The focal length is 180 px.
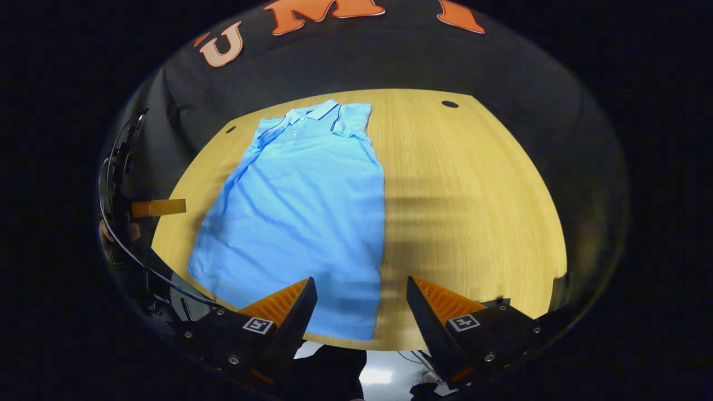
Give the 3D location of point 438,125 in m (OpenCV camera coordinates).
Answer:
(0.182, -0.203, 0.337)

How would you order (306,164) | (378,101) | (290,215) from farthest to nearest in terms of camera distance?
(378,101), (306,164), (290,215)

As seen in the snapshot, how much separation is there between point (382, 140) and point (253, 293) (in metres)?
0.369

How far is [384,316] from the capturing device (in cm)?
16.3

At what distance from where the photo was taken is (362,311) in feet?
0.552

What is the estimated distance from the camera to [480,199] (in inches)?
8.80

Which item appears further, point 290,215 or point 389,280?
point 290,215

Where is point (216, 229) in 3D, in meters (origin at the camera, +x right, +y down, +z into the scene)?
(-0.260, 0.052, 0.252)

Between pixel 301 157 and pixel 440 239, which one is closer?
pixel 440 239

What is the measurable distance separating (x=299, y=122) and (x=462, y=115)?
438 millimetres

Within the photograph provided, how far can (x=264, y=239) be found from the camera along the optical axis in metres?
0.234

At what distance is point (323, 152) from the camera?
32.2 centimetres

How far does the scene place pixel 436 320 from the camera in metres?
0.073

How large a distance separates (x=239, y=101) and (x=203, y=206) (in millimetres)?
594

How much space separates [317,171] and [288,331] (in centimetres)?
26.9

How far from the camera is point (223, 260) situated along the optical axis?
0.217 m

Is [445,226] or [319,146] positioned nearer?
[445,226]

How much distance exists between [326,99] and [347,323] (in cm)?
66.9

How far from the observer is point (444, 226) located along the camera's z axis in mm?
213

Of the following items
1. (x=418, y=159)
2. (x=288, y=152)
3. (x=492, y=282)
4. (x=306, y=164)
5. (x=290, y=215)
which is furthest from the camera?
(x=288, y=152)

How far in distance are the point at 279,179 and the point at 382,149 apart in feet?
0.644

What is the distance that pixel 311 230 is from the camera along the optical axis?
0.767 ft

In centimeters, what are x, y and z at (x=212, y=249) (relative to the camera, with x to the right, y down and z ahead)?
(-25.7, 9.0, 22.9)
